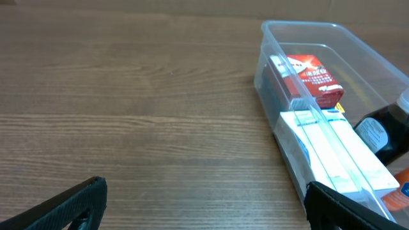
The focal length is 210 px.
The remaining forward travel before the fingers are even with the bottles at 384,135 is 11.6 cm.
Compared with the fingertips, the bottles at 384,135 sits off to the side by 18.9 cm right.
